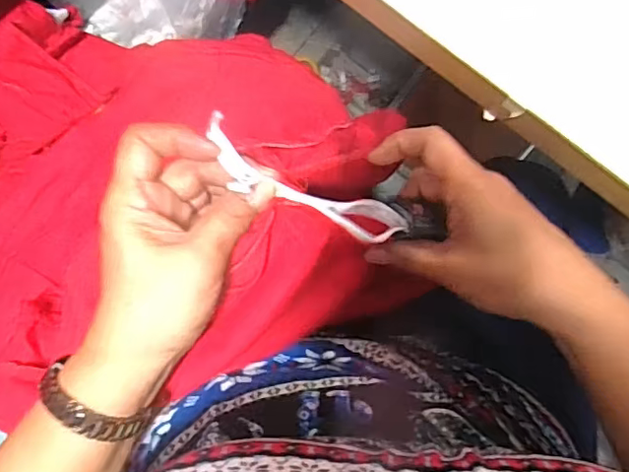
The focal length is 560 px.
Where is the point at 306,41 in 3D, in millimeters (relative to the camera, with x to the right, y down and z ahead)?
(-14, -354, 990)

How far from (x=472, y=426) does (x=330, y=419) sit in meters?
0.09

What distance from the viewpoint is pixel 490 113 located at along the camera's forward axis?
1.138 feet

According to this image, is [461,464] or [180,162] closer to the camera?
[461,464]

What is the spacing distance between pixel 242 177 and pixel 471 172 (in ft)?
0.41

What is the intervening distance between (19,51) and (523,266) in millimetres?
516

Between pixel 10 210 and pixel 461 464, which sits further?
pixel 10 210

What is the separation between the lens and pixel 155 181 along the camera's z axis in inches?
11.21

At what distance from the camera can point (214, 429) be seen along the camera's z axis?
33.8 centimetres

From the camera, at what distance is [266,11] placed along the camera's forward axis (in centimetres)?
104.4

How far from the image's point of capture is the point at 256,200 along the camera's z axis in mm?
289

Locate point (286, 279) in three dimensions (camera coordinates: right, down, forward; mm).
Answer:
(-16, 24, 327)

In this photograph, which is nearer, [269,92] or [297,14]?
[269,92]

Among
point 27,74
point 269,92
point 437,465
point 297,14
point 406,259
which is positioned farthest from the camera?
point 297,14

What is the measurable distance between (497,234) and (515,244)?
0.41 inches

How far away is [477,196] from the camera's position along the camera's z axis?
0.983 ft

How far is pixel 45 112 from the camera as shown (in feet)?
1.86

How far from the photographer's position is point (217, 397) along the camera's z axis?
1.149 feet

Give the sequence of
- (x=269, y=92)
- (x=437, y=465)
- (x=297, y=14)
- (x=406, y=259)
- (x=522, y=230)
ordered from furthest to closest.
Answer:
(x=297, y=14), (x=269, y=92), (x=406, y=259), (x=522, y=230), (x=437, y=465)

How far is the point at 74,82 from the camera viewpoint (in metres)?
0.58

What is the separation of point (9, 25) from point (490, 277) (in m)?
0.52

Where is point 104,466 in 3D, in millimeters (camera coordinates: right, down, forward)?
(-105, 115, 290)

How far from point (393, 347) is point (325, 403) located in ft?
0.22
